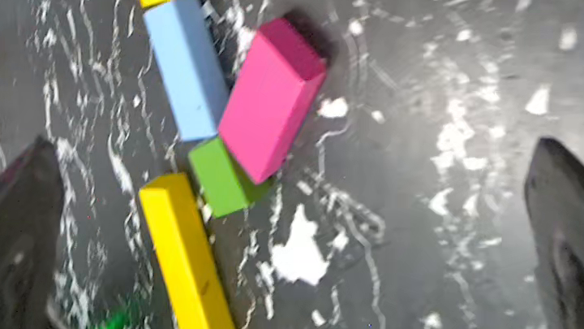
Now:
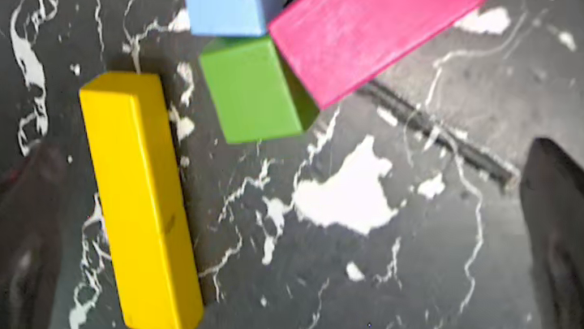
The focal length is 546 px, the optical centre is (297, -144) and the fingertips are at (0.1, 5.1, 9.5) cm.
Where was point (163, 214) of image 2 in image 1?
[197, 279]
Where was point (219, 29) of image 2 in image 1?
[194, 134]
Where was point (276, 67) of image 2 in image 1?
[225, 157]
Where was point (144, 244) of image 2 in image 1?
[190, 305]
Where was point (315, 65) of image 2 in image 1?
[241, 153]
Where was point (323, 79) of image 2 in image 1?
[250, 161]
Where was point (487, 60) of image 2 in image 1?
[343, 137]
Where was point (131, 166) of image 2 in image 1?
[171, 241]
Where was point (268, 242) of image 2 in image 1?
[268, 299]
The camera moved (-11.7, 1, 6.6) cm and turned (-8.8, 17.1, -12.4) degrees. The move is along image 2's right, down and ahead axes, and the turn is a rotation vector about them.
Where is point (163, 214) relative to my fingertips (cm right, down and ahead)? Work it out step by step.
In image 1: (197, 279)
Lens distortion: small
With the camera's turn undone = (197, 279) rotated by (8.8, -17.1, 12.4) degrees = (-52, 153)
Disparity in x = -52 - 163 = -215 px
Pixels from centre = -52 - 297 = -349 px
Depth = (focal length * move right - pixels from centre * move ahead) / disparity = (546 * (-11.7) - (-349) * 6.6) / (-215) = (-6388.2 - (-2303.4)) / (-215) = -4084.8 / (-215) = 19.0 cm
Right of the camera: about -4.6 cm
Down from the camera: about 11.6 cm
Offset = (right, down, depth) - fingertips = (-4.6, 11.6, 19.0) - (0.1, 5.1, 9.5) = (-4.7, 6.5, 9.5) cm
Between the fingers? no
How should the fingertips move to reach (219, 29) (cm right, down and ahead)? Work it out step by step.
In image 1: (194, 134)
Lens distortion: small
With the camera's turn undone = (194, 134) rotated by (8.8, -17.1, 12.4) degrees = (-31, 14)
Disparity in x = -31 - 219 = -250 px
Pixels from centre = -31 - 297 = -328 px
Depth = (focal length * move right - pixels from centre * move ahead) / disparity = (546 * (-11.7) - (-328) * 6.6) / (-250) = (-6388.2 - (-2164.8)) / (-250) = -4223.4 / (-250) = 16.9 cm
Right of the camera: about -2.4 cm
Down from the camera: about 5.0 cm
Offset = (right, down, depth) - fingertips = (-2.4, 5.0, 16.9) - (0.1, 5.1, 9.5) = (-2.5, -0.1, 7.4) cm
Between the fingers? no
